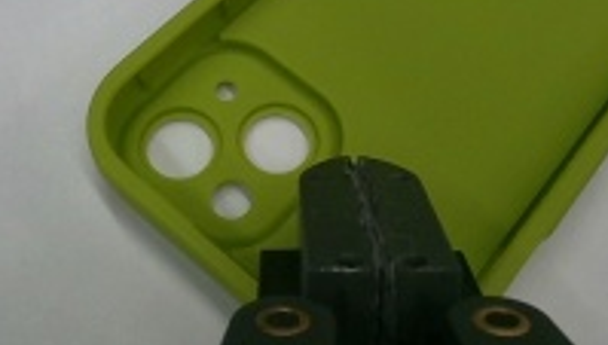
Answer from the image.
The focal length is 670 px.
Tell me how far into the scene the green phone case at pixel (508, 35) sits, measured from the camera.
roughly 137 mm
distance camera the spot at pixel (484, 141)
roughly 127 mm
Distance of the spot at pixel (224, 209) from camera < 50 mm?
no
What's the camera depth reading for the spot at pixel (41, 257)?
roughly 115 mm
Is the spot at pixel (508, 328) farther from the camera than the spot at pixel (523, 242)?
no
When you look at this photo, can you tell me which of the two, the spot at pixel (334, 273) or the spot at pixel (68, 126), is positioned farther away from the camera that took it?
the spot at pixel (68, 126)
